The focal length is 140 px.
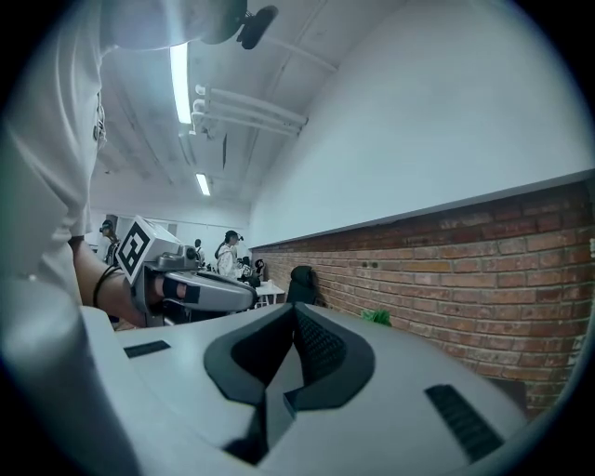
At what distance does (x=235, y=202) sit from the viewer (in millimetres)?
4494

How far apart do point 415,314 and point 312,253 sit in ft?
3.151

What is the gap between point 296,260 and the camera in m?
1.632

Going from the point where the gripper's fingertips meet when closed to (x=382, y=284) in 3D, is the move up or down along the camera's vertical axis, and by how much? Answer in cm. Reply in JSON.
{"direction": "down", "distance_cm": 21.9}

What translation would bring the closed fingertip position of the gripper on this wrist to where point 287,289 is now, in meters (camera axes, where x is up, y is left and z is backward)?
(-0.670, 0.122, -1.649)

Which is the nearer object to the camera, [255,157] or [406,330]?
[406,330]

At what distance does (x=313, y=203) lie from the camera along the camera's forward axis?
1.155m

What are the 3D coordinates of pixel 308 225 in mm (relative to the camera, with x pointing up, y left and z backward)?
(77, -91, -1201)

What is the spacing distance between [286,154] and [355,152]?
4.944ft

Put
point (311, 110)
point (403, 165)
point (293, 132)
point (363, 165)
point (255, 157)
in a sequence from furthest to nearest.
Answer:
point (255, 157) > point (293, 132) > point (311, 110) > point (363, 165) > point (403, 165)

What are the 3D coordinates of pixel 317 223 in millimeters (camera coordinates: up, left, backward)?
(84, -154, -1075)

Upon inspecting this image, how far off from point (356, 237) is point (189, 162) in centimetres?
310.6

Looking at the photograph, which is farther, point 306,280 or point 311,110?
point 311,110

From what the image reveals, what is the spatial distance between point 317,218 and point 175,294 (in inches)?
40.42

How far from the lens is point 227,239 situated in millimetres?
1817

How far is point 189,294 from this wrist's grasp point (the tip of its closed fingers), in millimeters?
111

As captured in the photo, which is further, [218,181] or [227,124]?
[218,181]

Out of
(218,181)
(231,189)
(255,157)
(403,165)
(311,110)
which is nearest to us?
(403,165)

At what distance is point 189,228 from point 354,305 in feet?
16.215

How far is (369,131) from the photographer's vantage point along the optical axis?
25.95 inches

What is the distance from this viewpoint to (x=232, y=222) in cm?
441.2

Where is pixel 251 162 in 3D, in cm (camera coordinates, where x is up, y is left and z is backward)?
(157.7, 100.6, -277.8)

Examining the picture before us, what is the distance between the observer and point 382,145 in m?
0.589

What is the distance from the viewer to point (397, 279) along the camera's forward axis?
0.603m

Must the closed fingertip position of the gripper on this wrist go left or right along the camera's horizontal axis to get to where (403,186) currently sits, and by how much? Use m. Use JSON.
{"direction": "right", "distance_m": 0.463}

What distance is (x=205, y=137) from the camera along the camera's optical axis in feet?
5.284

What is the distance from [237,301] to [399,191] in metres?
0.686
